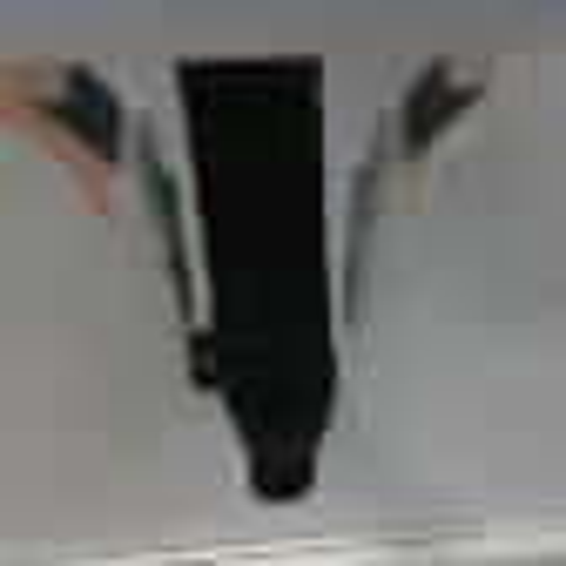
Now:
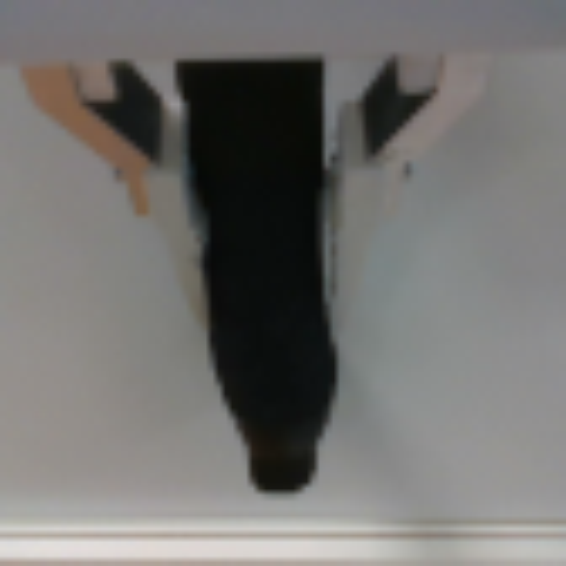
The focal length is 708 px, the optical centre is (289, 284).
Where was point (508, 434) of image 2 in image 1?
[372, 436]
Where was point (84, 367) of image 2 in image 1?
out of view
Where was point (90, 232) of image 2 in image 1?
out of view
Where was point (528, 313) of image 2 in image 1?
[375, 314]
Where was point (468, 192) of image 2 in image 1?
hidden
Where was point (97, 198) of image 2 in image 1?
out of view
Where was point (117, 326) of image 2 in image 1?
out of view
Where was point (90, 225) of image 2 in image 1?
out of view
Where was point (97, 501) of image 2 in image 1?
out of view
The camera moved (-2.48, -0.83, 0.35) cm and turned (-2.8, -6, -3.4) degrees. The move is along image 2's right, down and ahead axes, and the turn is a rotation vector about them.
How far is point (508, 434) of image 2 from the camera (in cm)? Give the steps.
Match in image 1: (372, 436)
Lens distortion: small
Corrected for the turn = (372, 436) rotated by (2.8, 6, 3.4) degrees = (439, 409)
Disparity in x = 439 - 508 = -69 px
Pixels from centre = 439 - 289 = 150 px
Depth = (focal length * move right - pixels from centre * move ahead) / disparity = (708 * (-2.48) - 150 * 0.35) / (-69) = (-1755.84 - 52.5) / (-69) = -1808.34 / (-69) = 26.2 cm
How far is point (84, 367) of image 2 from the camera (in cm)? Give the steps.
Match in image 1: out of view, so can't triangulate
Estimated depth ≈ 26.4 cm
